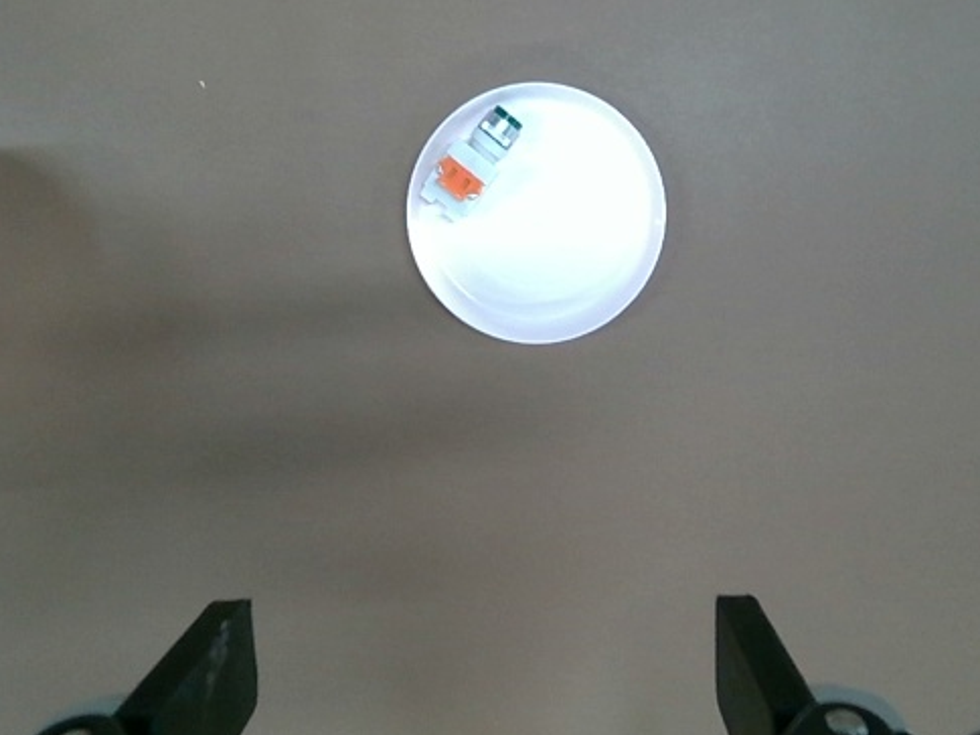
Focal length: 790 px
The lateral correction needed for the white plate at (557, 248) is to the right.
Depth-wise, along the approach, the white plate at (557, 248) lies in front of the fingers by forty-two centimetres.
In the wrist view, the vertical jog that puts the tool tip in line with the white plate at (557, 248) is seven centimetres up.
